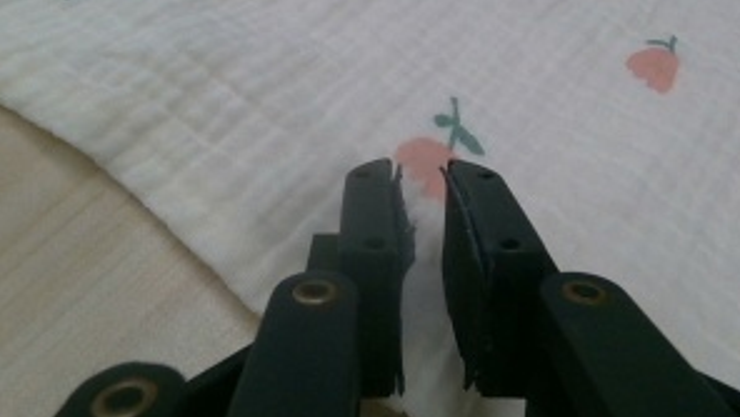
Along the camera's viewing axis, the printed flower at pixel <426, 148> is four inches out.
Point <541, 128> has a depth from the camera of five inches.
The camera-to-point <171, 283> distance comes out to four inches.
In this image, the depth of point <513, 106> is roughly five inches.
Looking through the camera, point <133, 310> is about four inches away.
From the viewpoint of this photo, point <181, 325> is four inches away.
